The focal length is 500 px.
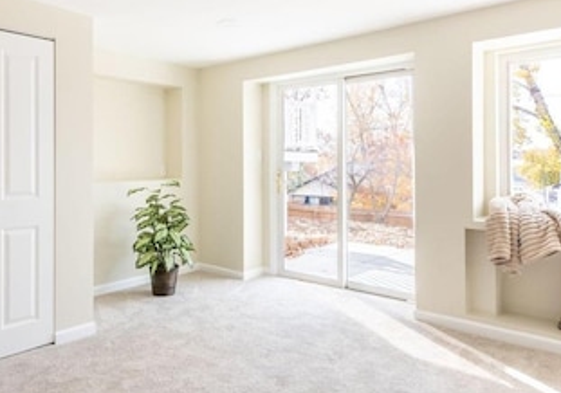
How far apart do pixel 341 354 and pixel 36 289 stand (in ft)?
6.88

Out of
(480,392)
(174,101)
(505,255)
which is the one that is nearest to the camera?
(480,392)

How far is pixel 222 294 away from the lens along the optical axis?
15.5 feet

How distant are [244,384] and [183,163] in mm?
3198

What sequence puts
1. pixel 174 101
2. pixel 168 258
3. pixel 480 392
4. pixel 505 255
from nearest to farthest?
pixel 480 392, pixel 505 255, pixel 168 258, pixel 174 101

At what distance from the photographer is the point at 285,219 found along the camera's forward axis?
5500 millimetres

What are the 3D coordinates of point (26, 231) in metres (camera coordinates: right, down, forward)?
(-1.72, 0.23, 3.17)

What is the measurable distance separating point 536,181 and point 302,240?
7.67ft

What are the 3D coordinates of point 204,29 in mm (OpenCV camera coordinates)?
(-641, -1369, 3988)

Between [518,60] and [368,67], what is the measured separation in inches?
49.4

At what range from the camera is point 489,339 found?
3698 mm

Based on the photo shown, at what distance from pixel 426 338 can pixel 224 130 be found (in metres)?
2.96

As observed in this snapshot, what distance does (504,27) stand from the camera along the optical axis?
3589 mm

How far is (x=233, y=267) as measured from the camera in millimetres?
5430

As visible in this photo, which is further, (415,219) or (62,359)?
(415,219)

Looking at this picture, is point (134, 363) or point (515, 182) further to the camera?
point (515, 182)

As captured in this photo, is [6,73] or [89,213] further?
[89,213]

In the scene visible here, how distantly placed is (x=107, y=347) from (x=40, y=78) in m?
1.90

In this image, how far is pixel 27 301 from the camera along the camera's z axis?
3194 mm

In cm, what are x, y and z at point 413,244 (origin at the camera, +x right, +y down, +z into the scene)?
(113, 41, 447)

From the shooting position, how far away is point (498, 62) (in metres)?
3.98

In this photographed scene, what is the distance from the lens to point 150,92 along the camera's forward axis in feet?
17.8

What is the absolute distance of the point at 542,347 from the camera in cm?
351
